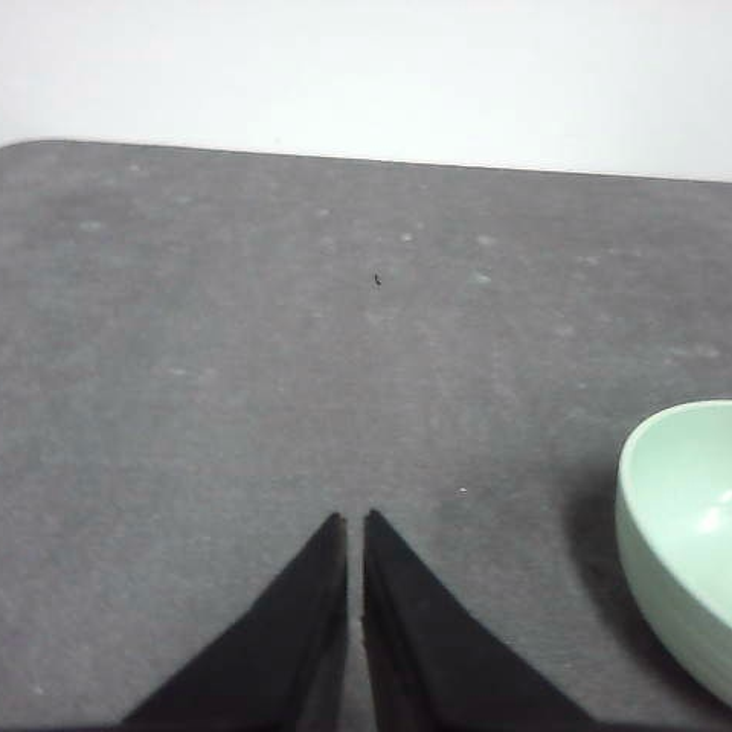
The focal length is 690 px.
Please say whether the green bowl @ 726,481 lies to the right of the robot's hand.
Yes.
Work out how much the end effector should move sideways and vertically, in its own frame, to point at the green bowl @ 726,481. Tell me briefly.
Move 0.152m right and 0.074m down.
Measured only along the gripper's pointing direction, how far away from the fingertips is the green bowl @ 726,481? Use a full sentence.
In the gripper's forward direction, the gap from the tips to the green bowl @ 726,481 measures 0.148m.
